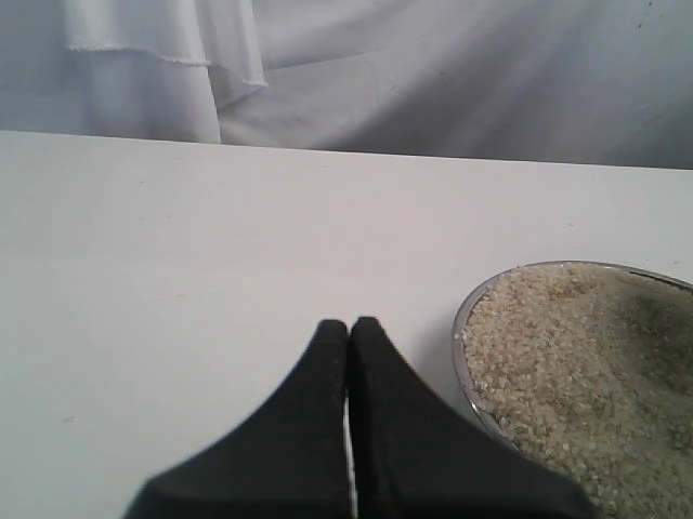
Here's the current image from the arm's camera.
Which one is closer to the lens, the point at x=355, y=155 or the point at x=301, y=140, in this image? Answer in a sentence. Comparing the point at x=355, y=155 with the point at x=301, y=140, the nearer to the camera is the point at x=355, y=155.
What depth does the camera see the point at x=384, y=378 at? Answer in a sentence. The point at x=384, y=378 lies at roughly 88 mm from the camera.
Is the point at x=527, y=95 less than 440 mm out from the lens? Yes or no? No.
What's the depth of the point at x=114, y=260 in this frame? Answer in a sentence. From where the picture was taken, the point at x=114, y=260 is about 462 mm away.
